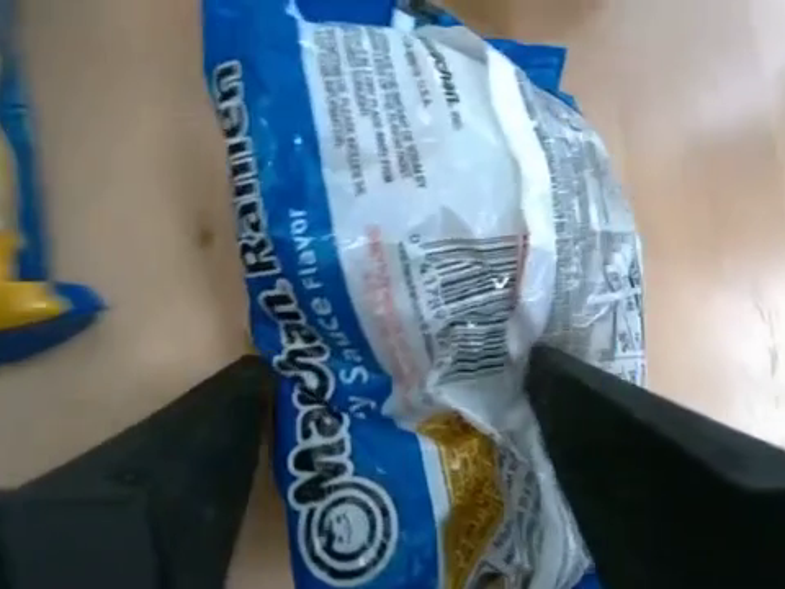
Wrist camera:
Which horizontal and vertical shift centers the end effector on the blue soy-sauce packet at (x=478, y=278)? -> 1.2 cm right, 2.6 cm up.
